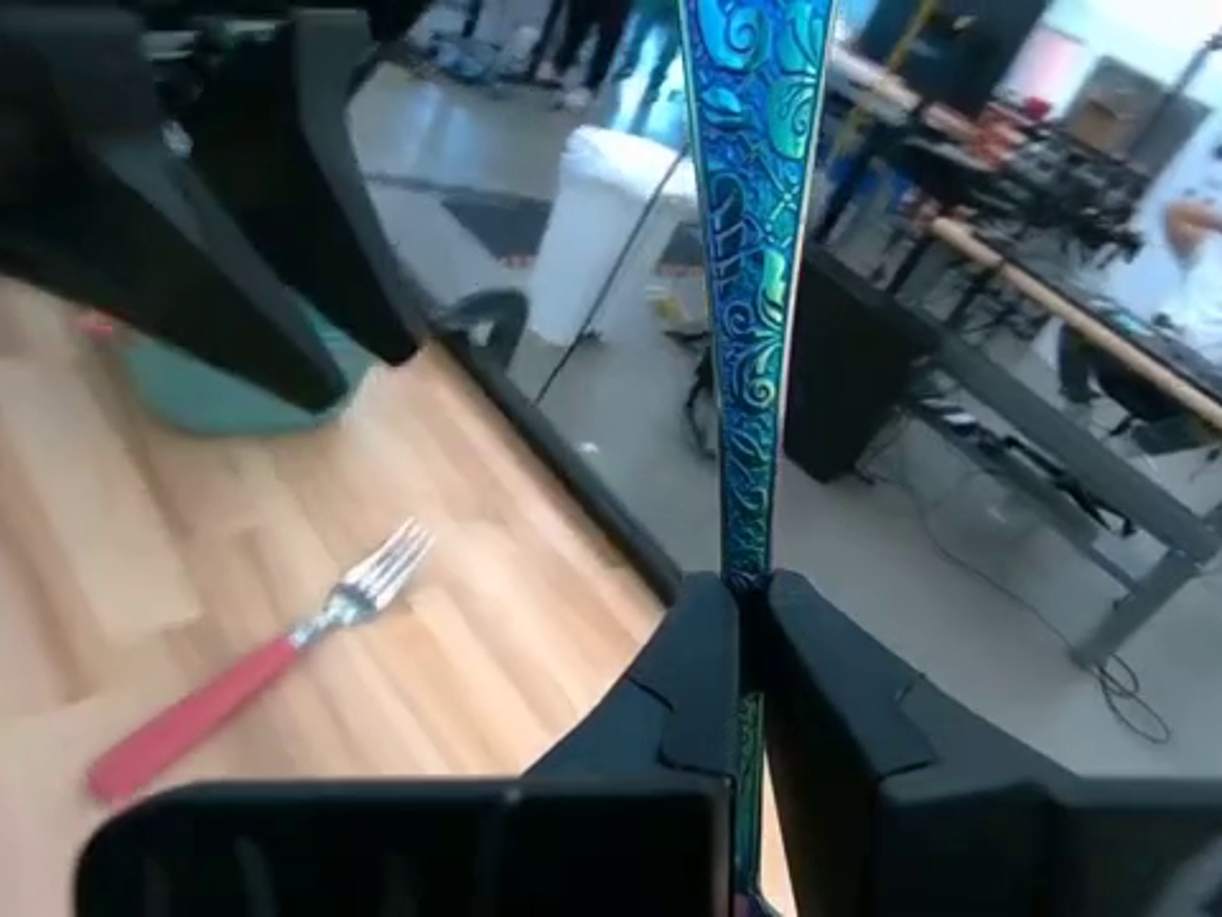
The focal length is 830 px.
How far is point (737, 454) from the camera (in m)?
0.095
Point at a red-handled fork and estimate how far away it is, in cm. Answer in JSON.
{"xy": [250, 676], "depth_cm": 37.1}
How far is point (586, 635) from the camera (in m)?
0.496
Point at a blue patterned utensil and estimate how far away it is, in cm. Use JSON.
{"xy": [754, 281], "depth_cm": 8.6}
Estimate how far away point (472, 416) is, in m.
0.616
